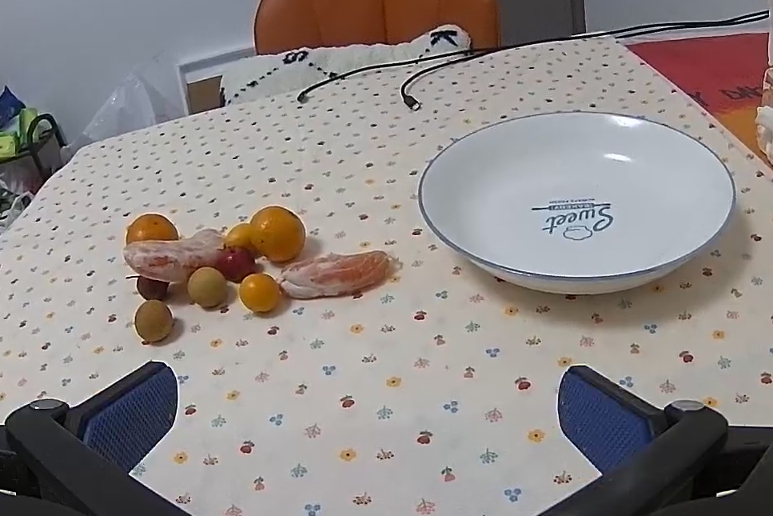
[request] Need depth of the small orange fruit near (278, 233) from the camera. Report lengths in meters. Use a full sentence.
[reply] The distance between the lens and the small orange fruit near (278, 233) is 0.397 m.
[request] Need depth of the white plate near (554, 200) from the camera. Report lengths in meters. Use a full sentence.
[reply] The distance between the lens and the white plate near (554, 200) is 0.405 m.
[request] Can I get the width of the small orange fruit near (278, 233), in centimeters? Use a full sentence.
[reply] Width-wise, the small orange fruit near (278, 233) comes in at 4.0 cm.
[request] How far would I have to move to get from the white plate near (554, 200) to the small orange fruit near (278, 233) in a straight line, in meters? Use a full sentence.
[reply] Taking depth into account, the white plate near (554, 200) and the small orange fruit near (278, 233) are 0.192 m apart.
